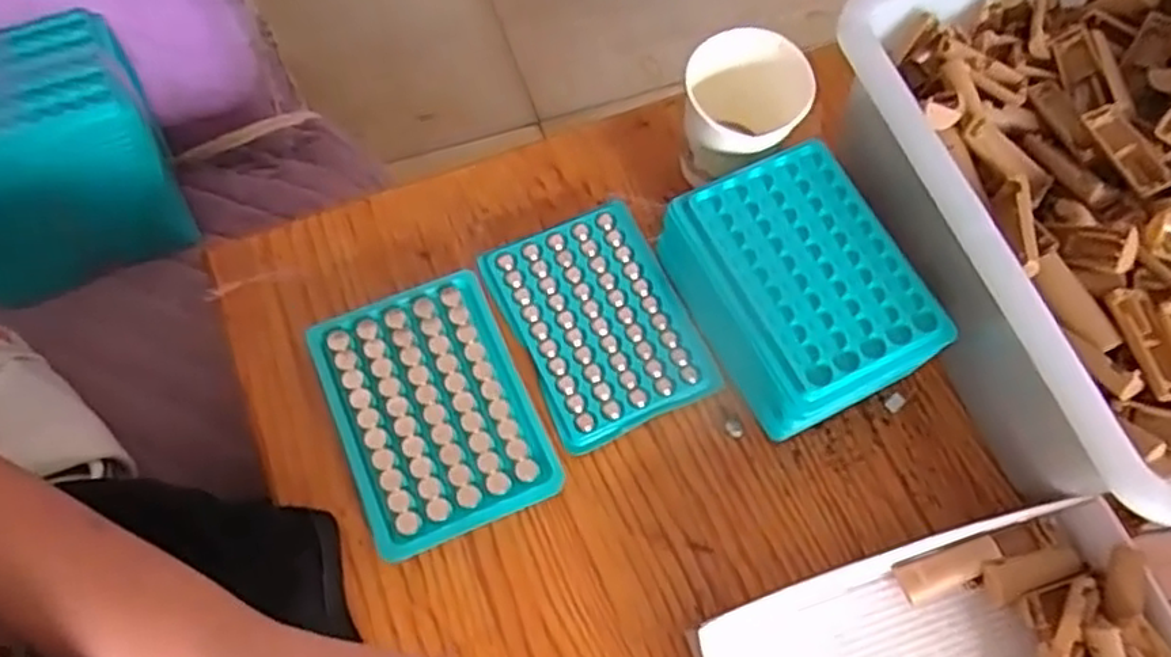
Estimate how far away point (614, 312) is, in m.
0.457
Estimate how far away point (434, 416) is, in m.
0.424
